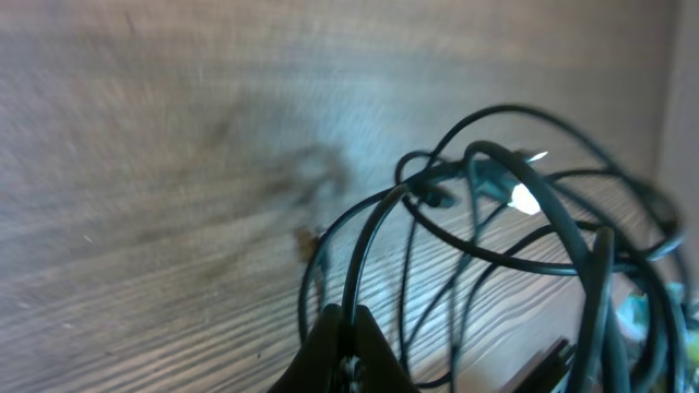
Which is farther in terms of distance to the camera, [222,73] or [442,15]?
[442,15]

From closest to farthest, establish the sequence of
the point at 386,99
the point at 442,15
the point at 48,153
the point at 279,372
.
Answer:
the point at 48,153 < the point at 279,372 < the point at 386,99 < the point at 442,15

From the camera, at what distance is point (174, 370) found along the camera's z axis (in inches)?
6.13

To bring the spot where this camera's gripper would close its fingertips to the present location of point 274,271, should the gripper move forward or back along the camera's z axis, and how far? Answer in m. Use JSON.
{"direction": "forward", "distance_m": 0.085}

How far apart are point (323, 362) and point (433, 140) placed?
0.20 metres

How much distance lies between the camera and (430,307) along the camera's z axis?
0.27 meters

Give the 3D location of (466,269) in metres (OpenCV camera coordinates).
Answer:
(0.097, 0.059, 0.293)

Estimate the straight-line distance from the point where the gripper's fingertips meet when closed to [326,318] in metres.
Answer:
0.01

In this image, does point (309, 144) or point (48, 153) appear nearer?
point (48, 153)

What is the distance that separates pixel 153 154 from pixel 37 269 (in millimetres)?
55

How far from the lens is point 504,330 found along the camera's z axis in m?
0.35

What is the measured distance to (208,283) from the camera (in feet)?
0.53

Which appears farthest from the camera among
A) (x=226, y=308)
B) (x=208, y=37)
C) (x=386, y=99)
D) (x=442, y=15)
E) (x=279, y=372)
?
(x=442, y=15)

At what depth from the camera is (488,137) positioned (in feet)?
0.94

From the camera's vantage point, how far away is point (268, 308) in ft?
0.59

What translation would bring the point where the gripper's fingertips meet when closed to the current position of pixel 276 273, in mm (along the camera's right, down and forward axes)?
(-37, 5, 86)

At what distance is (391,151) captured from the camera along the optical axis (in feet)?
0.72

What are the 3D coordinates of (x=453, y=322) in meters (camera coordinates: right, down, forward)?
(0.086, 0.104, 0.292)

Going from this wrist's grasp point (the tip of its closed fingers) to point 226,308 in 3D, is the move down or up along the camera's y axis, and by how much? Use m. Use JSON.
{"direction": "down", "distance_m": 0.019}

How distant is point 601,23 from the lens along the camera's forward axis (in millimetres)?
400

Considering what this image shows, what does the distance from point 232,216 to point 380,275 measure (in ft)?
0.35

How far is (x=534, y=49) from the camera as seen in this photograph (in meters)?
0.32

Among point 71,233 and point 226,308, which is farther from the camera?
point 226,308

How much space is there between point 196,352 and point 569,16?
42.7 cm

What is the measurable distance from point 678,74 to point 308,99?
0.75 m

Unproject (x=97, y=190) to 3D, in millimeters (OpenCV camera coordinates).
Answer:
(-93, -3, 130)

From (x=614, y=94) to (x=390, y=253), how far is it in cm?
42.8
